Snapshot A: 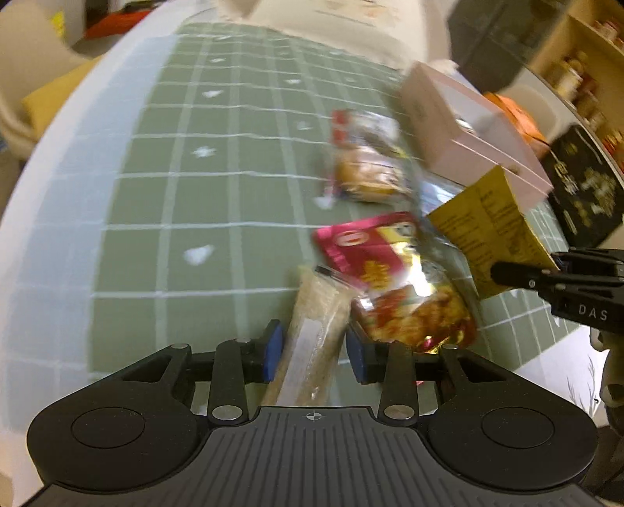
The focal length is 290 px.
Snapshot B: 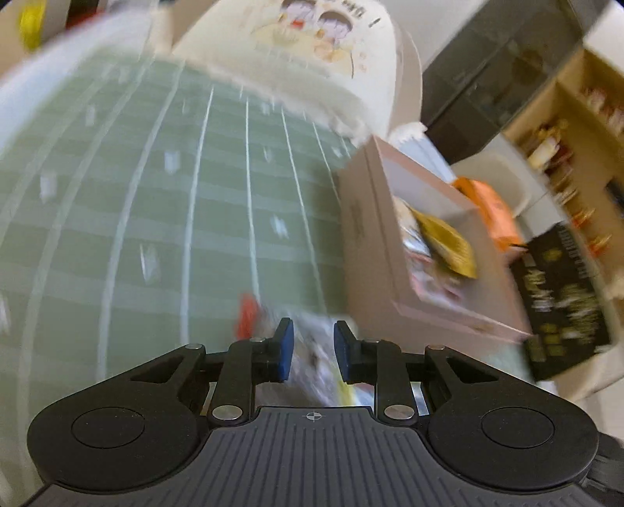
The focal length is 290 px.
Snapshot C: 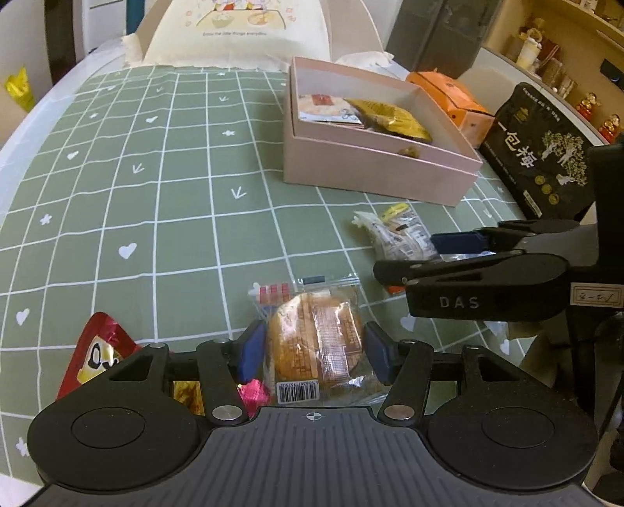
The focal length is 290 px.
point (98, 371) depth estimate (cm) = 12.0
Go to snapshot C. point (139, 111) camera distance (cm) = 29.6
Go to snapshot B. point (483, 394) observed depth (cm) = 6.1
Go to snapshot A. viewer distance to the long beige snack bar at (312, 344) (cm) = 13.3
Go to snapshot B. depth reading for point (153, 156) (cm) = 20.3
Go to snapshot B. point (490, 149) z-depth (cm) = 120.5
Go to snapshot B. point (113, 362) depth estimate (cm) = 11.5
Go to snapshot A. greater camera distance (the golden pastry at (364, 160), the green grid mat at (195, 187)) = golden pastry
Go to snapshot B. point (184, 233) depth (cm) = 18.2
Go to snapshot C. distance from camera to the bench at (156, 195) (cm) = 22.3
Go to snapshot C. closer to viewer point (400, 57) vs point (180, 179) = point (180, 179)
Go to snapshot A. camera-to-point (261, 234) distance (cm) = 19.5
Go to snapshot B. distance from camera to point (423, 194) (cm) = 33.6
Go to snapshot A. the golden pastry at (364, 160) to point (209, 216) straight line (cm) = 14.4
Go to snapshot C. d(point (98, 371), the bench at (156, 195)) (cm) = 15.6
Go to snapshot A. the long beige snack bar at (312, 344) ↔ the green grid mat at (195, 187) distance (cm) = 14.2
